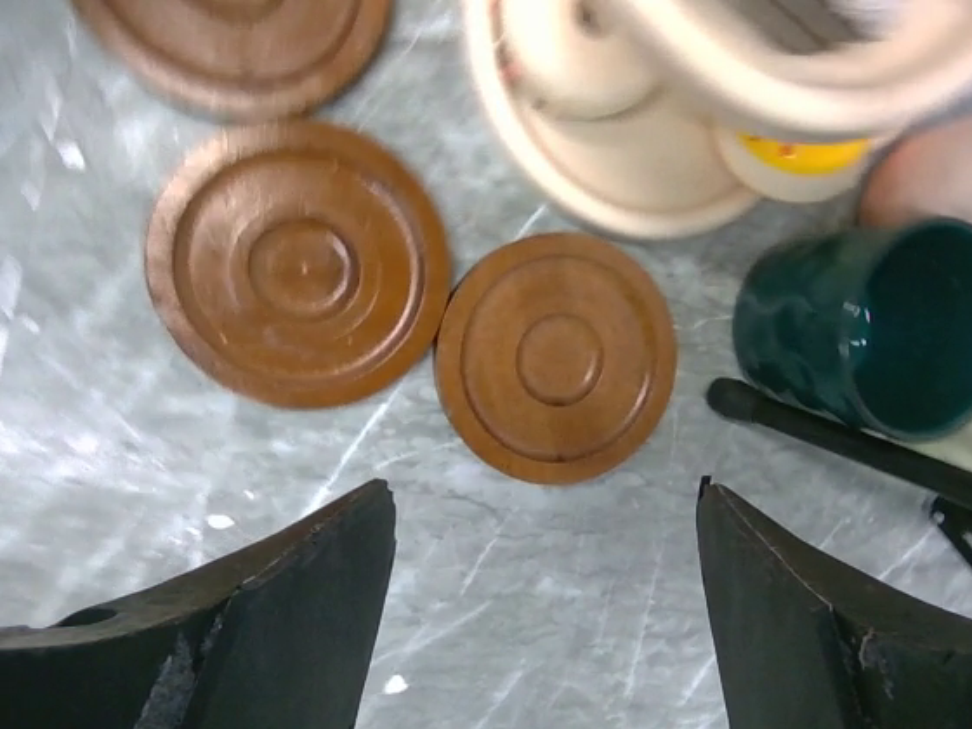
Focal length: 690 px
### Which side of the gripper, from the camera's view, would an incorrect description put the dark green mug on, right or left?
left

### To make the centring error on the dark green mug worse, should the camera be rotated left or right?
left

